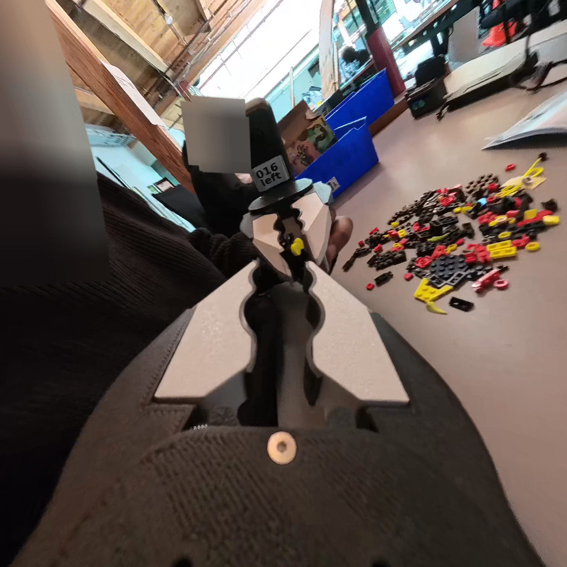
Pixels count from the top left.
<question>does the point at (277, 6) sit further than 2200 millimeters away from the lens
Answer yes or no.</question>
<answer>Yes</answer>
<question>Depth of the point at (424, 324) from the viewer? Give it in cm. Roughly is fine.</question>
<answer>That's 22 centimeters.</answer>
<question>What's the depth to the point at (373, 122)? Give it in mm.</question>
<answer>I'd estimate 778 millimeters.</answer>
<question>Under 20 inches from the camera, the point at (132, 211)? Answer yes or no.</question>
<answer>Yes</answer>
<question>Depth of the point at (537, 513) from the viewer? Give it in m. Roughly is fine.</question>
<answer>Its depth is about 0.11 meters.</answer>
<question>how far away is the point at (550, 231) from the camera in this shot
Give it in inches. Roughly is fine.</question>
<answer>It's roughly 8 inches from the lens.</answer>
